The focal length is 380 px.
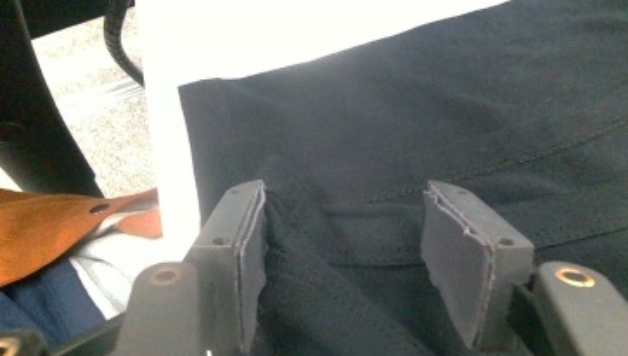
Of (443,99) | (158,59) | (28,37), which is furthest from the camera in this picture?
(28,37)

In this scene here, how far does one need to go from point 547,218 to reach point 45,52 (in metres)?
1.709

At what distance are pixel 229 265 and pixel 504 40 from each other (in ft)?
0.544

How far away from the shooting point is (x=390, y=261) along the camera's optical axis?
0.378ft

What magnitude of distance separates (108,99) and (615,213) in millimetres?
1369

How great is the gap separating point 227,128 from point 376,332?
4.12 inches

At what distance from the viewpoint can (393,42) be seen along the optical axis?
181 millimetres

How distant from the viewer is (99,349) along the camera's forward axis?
0.212 ft

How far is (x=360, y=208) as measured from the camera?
131mm

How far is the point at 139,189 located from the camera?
3.318 ft

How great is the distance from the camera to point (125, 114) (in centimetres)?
117.4

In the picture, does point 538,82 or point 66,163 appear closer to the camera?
point 538,82

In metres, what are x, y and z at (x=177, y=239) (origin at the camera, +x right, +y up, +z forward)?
(-0.050, -0.022, 0.136)

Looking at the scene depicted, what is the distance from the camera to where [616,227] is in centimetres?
11.2

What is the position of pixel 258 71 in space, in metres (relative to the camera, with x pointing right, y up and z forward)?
(-0.027, 0.051, 0.182)

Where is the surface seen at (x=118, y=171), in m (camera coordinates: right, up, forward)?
(-0.552, 0.017, 1.052)

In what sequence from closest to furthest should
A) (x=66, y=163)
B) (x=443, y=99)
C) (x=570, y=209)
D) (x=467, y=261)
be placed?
(x=467, y=261) < (x=570, y=209) < (x=443, y=99) < (x=66, y=163)

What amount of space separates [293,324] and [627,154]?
0.123m

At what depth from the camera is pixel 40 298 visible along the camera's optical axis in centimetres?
23.1

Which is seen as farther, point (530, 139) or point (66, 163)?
point (66, 163)

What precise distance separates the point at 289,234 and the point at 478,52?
0.398 ft

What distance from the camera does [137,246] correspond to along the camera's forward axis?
26.6 centimetres
